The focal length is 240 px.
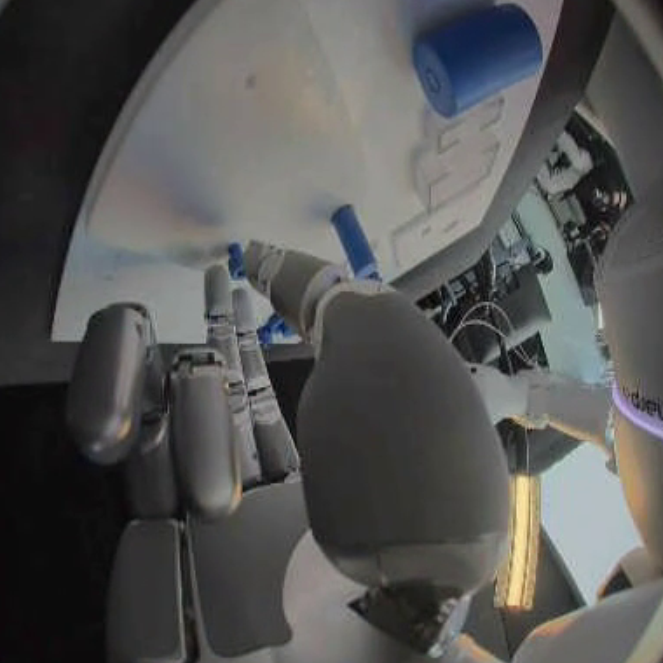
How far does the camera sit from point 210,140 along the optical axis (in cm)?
7.1

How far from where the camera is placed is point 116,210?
0.213ft

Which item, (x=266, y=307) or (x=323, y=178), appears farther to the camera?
(x=266, y=307)

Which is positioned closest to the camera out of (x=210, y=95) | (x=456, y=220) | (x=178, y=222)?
(x=210, y=95)

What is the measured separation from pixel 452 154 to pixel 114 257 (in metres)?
0.222

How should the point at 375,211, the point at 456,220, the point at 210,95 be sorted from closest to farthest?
the point at 210,95
the point at 375,211
the point at 456,220

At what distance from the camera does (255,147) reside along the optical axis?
86 mm

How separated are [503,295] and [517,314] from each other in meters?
0.139

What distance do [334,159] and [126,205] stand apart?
103 mm

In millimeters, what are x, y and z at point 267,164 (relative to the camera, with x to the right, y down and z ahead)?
(-28, -62, 96)

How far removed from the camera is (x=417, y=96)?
0.341 feet

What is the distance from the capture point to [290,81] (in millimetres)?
69

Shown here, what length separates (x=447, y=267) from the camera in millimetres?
528

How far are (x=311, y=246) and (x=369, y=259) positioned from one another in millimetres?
56

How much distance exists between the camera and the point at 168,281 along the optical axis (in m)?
0.136

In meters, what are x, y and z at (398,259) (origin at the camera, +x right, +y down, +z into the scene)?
(0.090, -0.077, 0.302)

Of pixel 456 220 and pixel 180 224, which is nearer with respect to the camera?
pixel 180 224

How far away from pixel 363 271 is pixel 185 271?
0.386 ft

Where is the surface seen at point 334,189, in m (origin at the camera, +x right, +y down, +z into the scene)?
(0.003, -0.071, 0.136)

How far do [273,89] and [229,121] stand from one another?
19 mm

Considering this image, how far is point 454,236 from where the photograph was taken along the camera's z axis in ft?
1.106

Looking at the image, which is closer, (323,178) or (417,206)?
(323,178)

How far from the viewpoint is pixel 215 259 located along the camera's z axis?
12.8 centimetres
